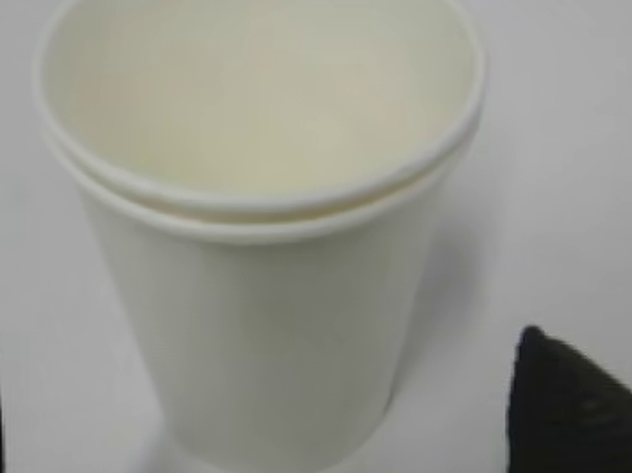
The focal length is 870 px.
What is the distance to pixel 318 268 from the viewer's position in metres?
0.131

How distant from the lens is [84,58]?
149 mm

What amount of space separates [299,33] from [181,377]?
0.068 meters

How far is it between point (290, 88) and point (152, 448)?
3.24 inches

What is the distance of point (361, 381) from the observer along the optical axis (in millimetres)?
168

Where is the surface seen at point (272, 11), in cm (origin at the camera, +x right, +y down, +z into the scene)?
(-0.8, -4.2, 16.4)

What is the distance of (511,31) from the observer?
0.996 feet

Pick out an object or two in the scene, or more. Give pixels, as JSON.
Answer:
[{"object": "cup", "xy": [259, 175]}]

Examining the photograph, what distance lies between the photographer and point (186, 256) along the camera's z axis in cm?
12.4

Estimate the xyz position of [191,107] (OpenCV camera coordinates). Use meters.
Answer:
(-0.024, -0.025, 0.167)

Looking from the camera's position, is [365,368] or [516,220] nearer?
[365,368]

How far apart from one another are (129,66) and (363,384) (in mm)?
74

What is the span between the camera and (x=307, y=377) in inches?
6.09

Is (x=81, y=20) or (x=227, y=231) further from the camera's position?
(x=81, y=20)

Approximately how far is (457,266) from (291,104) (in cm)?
7.4

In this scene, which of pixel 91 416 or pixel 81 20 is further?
pixel 91 416

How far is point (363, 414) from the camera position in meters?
0.179

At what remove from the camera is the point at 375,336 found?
16.1 centimetres
